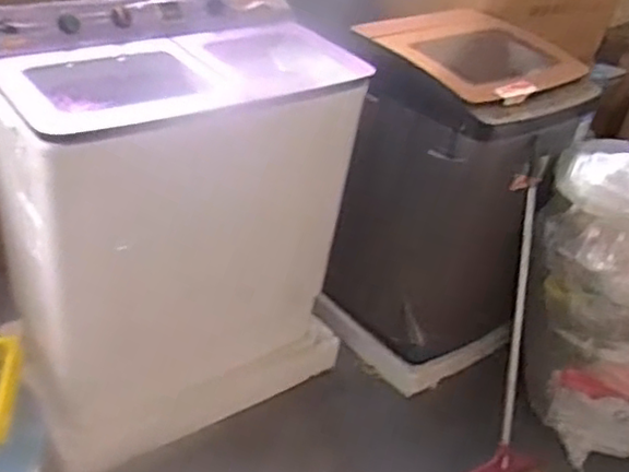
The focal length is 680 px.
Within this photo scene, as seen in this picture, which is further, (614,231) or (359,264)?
(359,264)

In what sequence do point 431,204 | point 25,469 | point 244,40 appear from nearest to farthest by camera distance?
point 25,469 < point 244,40 < point 431,204

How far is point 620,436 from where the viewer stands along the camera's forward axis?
2.098 m

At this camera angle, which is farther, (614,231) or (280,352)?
(280,352)

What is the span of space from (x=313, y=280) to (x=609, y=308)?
2.476 feet

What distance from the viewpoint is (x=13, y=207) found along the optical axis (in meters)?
1.325

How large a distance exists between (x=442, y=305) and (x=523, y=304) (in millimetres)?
241

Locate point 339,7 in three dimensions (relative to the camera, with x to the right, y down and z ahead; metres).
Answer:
(0.085, -0.831, 2.490)

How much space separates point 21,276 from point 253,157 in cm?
60.4

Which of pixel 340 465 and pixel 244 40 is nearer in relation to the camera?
pixel 244 40

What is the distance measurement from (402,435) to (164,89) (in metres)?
1.242

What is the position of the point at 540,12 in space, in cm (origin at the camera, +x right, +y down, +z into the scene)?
(72.6, -73.0, 232.8)

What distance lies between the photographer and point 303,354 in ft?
6.779

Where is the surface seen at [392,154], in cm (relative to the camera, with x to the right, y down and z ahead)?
(21.2, -22.6, 193.0)

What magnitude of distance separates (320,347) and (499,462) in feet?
1.885

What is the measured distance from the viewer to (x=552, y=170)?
1.988 metres

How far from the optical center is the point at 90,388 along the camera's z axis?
65.85 inches

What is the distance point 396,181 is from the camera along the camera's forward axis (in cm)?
193.3

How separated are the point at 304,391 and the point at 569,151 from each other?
1006 mm

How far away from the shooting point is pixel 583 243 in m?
1.840

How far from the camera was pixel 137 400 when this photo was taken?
1.785 metres

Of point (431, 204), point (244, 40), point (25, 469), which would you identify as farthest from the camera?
point (431, 204)

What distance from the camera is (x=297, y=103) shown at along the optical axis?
1.584 m
